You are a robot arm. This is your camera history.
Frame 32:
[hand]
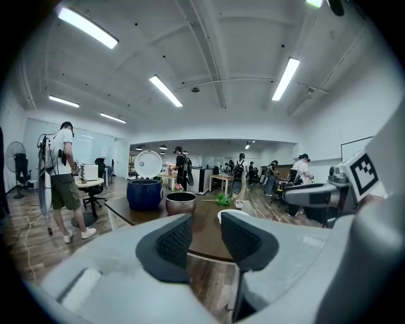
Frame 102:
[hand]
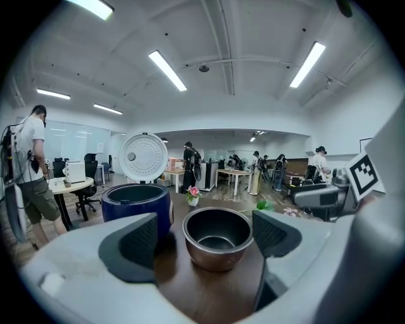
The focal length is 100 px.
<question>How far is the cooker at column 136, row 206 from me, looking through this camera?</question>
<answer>0.23 m</answer>
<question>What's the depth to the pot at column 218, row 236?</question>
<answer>0.36 m</answer>
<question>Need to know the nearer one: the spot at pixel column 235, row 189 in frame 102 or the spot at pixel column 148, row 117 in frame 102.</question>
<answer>the spot at pixel column 235, row 189 in frame 102</answer>
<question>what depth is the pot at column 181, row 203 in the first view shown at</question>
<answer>0.54 m</answer>
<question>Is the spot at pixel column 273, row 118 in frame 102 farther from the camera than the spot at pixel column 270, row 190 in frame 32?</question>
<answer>no</answer>
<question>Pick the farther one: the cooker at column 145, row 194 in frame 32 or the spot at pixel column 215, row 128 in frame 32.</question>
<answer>the spot at pixel column 215, row 128 in frame 32</answer>
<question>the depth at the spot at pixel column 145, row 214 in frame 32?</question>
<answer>0.56 m</answer>
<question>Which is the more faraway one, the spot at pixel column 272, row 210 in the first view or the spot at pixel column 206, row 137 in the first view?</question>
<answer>the spot at pixel column 206, row 137 in the first view</answer>
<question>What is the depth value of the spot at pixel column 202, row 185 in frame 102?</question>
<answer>3.14 m</answer>
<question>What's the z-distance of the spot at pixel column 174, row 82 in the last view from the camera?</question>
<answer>1.65 m</answer>
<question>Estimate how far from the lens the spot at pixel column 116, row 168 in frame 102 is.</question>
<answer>4.25 m</answer>
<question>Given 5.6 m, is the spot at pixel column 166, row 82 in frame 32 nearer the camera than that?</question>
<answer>yes</answer>
